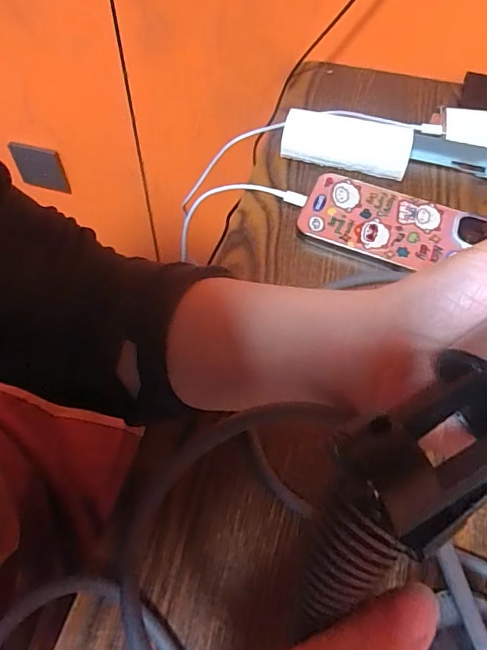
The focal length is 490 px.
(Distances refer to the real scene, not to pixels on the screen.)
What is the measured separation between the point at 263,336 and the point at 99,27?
0.565 metres

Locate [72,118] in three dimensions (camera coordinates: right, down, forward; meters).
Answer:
(-0.249, -0.304, 0.662)

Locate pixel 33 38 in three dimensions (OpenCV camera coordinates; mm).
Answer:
(-281, -384, 589)

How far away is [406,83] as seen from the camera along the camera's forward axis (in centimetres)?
47.1

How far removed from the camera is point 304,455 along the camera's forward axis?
0.290m

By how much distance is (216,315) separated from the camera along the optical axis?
0.236 metres

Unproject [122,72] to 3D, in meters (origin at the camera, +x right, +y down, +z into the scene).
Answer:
(-0.166, -0.346, 0.610)

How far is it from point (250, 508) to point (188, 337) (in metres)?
0.099

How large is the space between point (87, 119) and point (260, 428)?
0.562 metres

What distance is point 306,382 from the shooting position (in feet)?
0.629

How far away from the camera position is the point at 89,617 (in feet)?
0.841

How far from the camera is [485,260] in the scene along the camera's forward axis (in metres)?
0.156

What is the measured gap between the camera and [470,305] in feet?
0.509

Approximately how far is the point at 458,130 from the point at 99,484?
435 mm

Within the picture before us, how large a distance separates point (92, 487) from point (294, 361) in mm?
308

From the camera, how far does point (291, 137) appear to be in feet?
1.280

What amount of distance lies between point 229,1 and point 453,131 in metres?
0.284

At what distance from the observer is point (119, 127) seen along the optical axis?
656 millimetres
